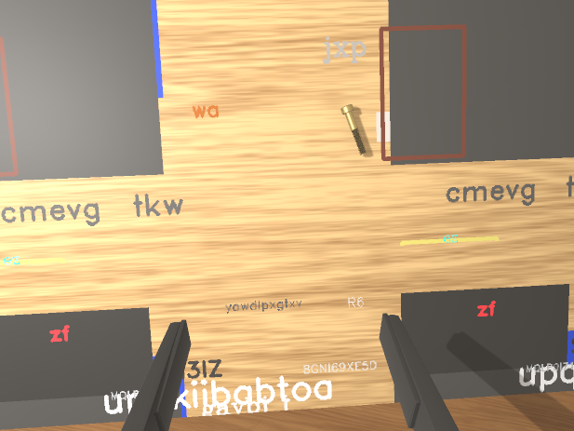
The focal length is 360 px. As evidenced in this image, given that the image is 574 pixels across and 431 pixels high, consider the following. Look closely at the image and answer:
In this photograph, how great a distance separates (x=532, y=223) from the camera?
243 millimetres

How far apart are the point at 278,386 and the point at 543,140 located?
0.24 meters

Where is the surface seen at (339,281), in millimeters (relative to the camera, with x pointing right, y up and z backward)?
(35, -44, -240)

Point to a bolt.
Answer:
(353, 127)

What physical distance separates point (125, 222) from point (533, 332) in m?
0.29

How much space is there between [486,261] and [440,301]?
0.04 meters

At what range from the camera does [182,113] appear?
227mm

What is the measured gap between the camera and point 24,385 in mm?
237

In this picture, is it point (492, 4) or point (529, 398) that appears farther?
point (529, 398)

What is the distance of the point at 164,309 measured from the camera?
237mm

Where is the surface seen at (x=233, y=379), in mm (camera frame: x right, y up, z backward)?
(-37, -112, -243)

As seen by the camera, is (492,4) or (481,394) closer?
(492,4)

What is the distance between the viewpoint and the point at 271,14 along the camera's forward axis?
0.735 ft

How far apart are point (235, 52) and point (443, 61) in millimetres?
133

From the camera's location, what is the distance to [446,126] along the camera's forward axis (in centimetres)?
23.5

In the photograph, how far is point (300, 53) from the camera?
22.7 centimetres

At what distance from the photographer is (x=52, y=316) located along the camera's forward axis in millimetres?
234
